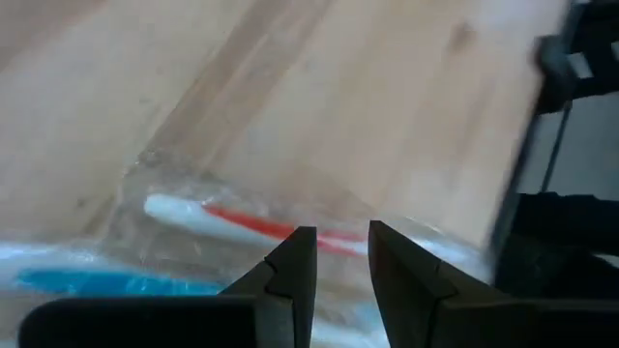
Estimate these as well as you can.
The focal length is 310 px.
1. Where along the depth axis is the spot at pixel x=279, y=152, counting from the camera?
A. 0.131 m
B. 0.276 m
A
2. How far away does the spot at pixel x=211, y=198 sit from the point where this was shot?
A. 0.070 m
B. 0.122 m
B
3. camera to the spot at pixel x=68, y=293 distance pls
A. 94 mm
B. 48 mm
A
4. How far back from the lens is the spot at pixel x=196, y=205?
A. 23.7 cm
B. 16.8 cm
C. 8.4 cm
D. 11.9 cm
D
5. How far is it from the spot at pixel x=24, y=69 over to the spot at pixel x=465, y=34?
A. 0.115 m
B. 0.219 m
B
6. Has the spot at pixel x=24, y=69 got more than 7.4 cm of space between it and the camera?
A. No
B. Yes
B
